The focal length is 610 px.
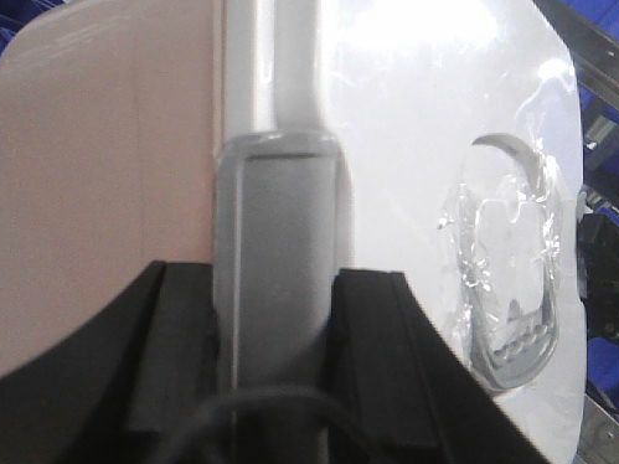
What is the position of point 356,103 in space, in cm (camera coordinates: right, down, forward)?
(1.0, -2.7, 12.7)

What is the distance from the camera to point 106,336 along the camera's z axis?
0.087m

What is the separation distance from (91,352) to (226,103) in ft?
0.167

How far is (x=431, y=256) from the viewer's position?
0.178m

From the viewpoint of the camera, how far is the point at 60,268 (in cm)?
17.4

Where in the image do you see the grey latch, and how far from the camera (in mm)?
[278, 233], 106 mm

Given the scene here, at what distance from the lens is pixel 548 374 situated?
28.9 cm

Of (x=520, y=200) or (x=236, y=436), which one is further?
(x=520, y=200)

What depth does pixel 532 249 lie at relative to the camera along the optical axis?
0.262m

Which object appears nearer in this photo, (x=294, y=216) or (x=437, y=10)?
(x=294, y=216)

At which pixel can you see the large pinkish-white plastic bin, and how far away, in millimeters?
(106,159), 153 millimeters

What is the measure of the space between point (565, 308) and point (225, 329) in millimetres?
247

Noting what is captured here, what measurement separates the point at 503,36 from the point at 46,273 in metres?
0.174

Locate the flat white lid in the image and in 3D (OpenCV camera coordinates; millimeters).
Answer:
[426,86], at (31, -38, 161)

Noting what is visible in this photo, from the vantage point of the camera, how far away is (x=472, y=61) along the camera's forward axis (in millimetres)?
193

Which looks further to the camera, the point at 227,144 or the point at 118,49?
the point at 118,49

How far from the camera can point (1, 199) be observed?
0.646ft

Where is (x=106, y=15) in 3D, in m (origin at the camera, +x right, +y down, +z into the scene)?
(-0.056, -0.059, 0.160)

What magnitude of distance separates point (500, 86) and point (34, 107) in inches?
6.26

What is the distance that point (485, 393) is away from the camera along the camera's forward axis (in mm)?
83
